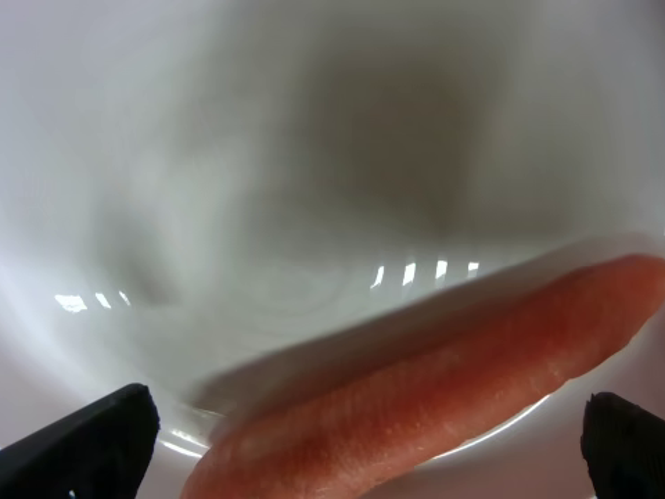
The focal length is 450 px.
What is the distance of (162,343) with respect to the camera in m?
0.12

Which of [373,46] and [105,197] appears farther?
[105,197]

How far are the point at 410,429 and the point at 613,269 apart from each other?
5.4 centimetres

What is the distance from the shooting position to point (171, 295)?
0.12 m

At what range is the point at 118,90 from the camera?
95 millimetres

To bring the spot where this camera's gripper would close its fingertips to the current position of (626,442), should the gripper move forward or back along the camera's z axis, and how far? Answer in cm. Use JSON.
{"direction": "back", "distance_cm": 1.9}

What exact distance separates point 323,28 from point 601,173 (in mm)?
60

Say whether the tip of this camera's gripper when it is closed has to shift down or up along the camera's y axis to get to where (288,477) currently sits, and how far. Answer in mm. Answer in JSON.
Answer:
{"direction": "down", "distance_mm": 18}

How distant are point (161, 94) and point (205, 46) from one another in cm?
1.4

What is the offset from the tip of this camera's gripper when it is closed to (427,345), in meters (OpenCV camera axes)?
(0.016, -0.011, 0.011)

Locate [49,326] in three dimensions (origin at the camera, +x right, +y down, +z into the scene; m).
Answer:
(-0.075, 0.021, 0.126)

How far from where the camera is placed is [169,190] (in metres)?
0.10

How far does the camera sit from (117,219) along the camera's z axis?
0.361ft

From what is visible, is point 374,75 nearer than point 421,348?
Yes

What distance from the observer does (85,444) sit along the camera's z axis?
76mm

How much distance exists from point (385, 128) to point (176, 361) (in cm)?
8.5

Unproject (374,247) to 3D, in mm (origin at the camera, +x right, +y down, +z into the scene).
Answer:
(10, 0, 102)

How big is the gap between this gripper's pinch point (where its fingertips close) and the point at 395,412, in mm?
7

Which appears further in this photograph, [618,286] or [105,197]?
[105,197]

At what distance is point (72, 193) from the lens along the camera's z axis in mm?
108

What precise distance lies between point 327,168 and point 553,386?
6.6 centimetres

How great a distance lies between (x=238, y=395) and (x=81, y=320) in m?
0.05

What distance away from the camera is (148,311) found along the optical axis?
0.397 ft

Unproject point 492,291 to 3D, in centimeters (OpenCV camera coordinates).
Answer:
(3.7, 1.0, 10.1)

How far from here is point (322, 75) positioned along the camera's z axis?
8.7cm
